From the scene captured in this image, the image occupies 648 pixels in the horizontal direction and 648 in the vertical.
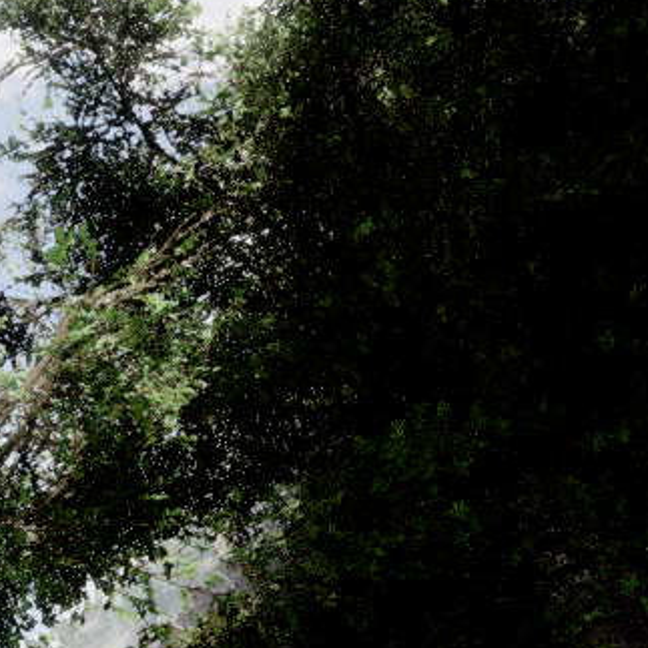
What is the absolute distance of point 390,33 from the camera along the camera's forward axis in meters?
4.85

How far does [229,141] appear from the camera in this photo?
6.83 metres

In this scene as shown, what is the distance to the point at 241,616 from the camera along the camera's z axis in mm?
3420

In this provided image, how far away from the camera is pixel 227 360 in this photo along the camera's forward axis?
15.8 ft

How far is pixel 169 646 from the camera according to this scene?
328cm

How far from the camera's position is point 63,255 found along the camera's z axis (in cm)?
245
